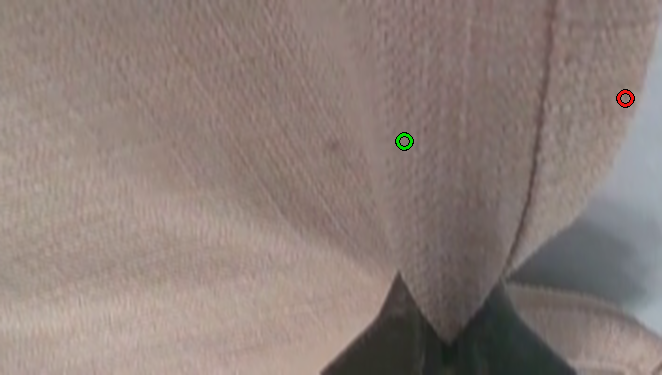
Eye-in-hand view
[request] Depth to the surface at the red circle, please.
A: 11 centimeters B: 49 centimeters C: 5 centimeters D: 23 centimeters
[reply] A
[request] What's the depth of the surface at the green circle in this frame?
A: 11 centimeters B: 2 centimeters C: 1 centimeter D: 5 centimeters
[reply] A
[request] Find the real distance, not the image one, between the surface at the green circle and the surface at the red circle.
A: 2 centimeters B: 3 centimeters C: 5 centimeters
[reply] B
